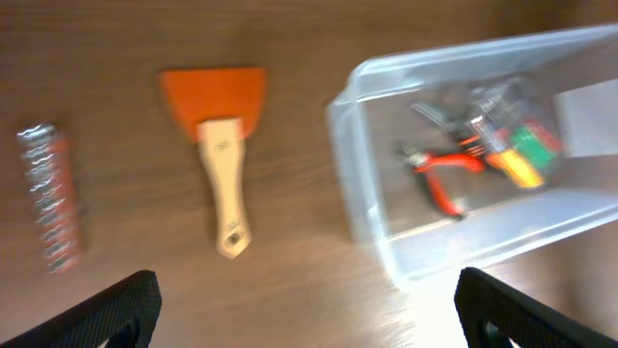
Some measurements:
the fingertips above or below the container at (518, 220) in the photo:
below
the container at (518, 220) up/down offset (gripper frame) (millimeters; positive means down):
+134
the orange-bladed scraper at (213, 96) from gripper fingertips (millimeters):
252
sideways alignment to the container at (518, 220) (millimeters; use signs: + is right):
+242
